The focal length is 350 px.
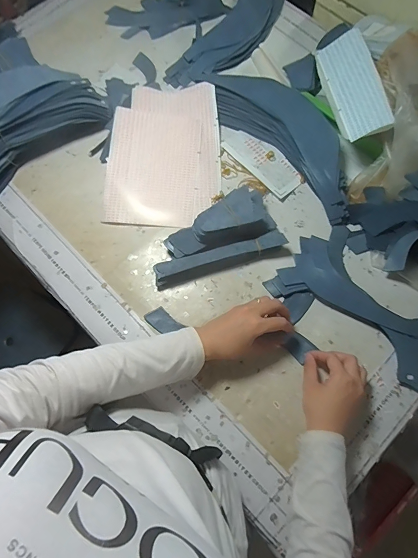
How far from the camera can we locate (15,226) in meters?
0.562

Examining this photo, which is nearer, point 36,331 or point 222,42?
point 222,42

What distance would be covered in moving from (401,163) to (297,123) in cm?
17.4

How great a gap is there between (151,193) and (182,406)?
0.335 meters

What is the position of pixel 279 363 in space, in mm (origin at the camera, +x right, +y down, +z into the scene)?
(102, 122, 499)

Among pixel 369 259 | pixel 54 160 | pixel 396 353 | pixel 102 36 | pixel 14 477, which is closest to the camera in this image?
pixel 14 477

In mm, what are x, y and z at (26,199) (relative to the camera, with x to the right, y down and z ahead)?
(-306, -133, 580)

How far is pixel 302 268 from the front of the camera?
1.750ft

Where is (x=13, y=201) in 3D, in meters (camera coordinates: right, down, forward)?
(-0.327, -0.129, 0.580)

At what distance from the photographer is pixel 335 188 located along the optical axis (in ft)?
1.758

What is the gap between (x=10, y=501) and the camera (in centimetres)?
18.1

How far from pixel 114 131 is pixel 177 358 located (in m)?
0.393

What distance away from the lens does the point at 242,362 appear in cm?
50.0

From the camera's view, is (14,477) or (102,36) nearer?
(14,477)

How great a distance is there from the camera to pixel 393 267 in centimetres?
51.3

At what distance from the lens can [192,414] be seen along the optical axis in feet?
1.564

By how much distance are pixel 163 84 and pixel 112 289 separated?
15.67 inches

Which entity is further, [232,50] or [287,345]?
[232,50]

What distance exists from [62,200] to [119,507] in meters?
0.501

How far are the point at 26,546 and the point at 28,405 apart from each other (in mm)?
199

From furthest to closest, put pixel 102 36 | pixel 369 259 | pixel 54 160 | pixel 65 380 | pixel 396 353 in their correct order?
1. pixel 102 36
2. pixel 54 160
3. pixel 369 259
4. pixel 396 353
5. pixel 65 380

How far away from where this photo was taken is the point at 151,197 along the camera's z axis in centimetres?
57.0

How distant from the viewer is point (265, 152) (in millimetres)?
599
